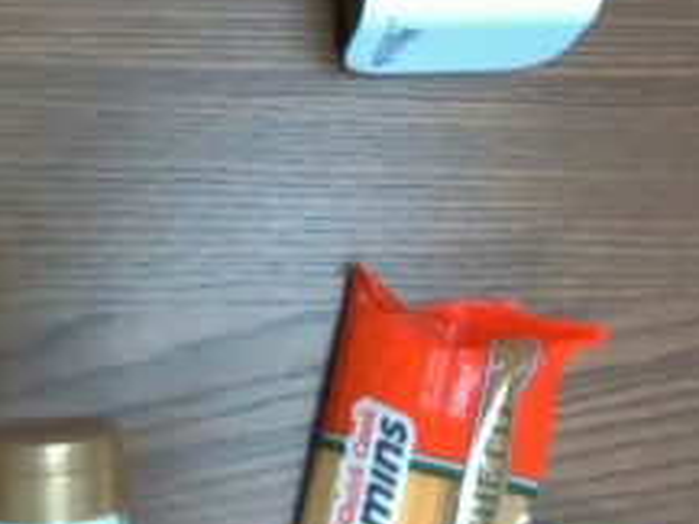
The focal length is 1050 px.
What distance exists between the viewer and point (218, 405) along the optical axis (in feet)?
1.28

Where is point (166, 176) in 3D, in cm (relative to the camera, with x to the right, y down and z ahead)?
(-6.9, -3.2, 39.2)

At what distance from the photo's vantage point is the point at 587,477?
42.0 cm

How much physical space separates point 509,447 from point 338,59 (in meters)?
0.16

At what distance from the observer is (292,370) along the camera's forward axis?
0.40 meters

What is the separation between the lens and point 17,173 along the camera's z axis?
38.0 cm

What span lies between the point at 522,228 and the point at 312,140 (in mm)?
91

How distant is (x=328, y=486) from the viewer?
0.37 meters

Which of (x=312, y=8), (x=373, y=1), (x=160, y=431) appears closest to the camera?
(x=373, y=1)

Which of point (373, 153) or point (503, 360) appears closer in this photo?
point (503, 360)

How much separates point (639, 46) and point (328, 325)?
0.583 feet

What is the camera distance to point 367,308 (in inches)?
15.32

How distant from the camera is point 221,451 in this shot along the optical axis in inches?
15.27

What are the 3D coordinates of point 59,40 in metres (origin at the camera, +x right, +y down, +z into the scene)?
(-0.109, -0.083, 0.387)

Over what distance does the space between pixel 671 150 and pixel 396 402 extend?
0.17 metres

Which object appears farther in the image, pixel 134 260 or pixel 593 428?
pixel 593 428

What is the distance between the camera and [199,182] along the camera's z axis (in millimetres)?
395

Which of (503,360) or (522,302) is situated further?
(522,302)

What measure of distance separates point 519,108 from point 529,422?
13.0 centimetres

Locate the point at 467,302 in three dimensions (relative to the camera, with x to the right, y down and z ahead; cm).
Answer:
(4.6, 1.6, 41.4)

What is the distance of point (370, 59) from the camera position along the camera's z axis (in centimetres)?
39.7

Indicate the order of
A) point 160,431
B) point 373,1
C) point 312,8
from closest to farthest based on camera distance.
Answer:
point 373,1 → point 160,431 → point 312,8

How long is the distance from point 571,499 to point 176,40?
0.23 metres
